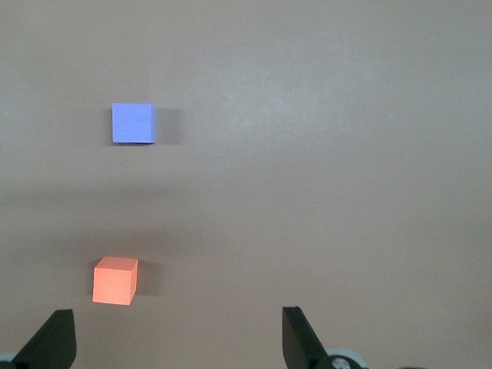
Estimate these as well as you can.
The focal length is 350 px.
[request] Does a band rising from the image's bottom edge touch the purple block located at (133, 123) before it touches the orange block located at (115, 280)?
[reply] no
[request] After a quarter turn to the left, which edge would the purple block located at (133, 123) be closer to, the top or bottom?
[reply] bottom
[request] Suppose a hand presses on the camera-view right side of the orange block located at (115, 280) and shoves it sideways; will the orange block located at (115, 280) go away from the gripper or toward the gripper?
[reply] away from the gripper
